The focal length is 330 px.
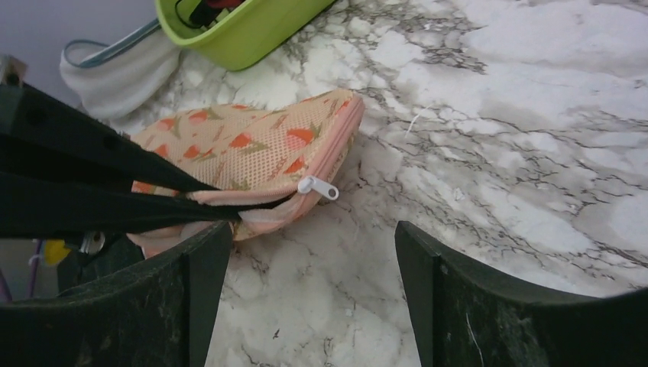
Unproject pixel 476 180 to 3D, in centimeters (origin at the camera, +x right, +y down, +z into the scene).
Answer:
(11.5, -0.4, 25.3)

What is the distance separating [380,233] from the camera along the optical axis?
268mm

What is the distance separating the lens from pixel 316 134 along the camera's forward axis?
23.7cm

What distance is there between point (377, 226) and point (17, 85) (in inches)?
9.13

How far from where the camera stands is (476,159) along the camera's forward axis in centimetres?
26.0

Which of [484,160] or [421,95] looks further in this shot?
[421,95]

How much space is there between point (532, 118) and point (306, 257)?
21.3 cm

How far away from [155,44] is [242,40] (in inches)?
7.01

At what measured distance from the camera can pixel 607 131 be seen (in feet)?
0.747

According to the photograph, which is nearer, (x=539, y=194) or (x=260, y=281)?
(x=539, y=194)

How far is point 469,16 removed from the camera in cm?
32.3

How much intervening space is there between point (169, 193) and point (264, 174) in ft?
0.201

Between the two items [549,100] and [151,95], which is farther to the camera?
[151,95]

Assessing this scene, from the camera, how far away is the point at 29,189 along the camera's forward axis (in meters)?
0.139

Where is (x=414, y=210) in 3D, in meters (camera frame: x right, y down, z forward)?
(0.070, 0.020, 0.264)

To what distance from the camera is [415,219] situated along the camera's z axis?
0.854 feet

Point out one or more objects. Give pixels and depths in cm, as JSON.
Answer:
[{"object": "bag", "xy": [244, 145], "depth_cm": 25.6}]

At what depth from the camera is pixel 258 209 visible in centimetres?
19.8
